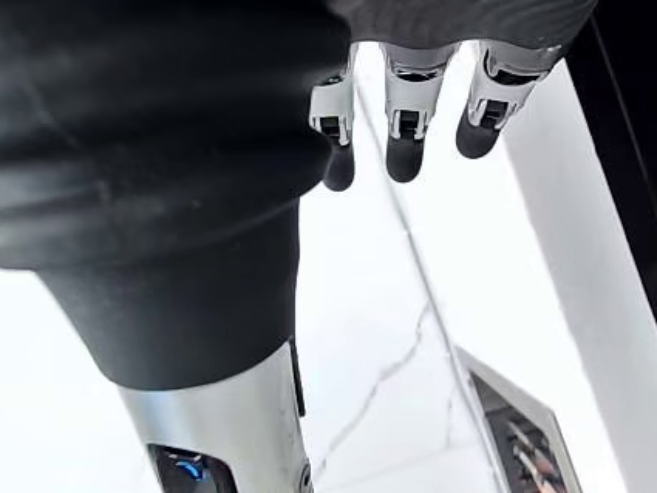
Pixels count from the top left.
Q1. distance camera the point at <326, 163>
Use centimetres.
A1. It's about 6.5 centimetres away.

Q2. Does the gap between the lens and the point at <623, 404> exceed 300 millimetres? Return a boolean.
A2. false

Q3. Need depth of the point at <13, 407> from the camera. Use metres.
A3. Depth: 0.704 metres.

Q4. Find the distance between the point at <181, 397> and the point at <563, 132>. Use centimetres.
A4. Around 22.4 centimetres.

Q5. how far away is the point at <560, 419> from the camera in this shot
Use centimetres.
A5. I'd estimate 26.6 centimetres.

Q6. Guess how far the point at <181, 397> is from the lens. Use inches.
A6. Approximately 2.4 inches.

